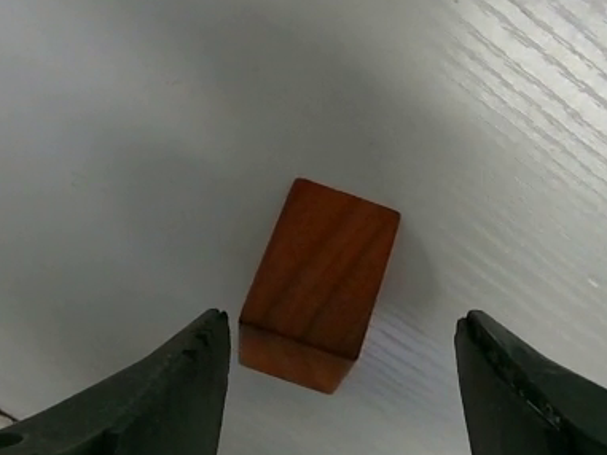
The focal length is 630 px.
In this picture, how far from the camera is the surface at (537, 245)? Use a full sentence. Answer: The photo places the surface at (537, 245) at a depth of 15.8 centimetres.
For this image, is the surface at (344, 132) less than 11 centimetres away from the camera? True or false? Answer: False
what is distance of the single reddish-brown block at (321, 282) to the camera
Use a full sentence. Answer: The single reddish-brown block at (321, 282) lies at roughly 15.2 centimetres from the camera.
